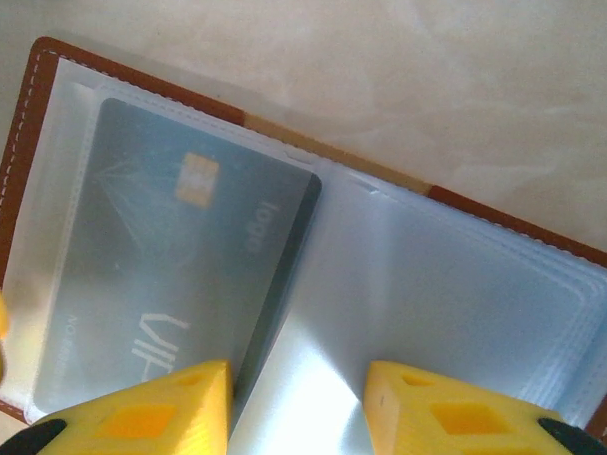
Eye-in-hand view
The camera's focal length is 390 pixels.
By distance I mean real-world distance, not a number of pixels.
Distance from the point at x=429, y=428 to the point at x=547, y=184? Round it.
6 cm

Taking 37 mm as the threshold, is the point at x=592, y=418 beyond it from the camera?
Yes

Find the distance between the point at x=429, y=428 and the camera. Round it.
6 cm

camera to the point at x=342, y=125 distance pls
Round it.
9 cm

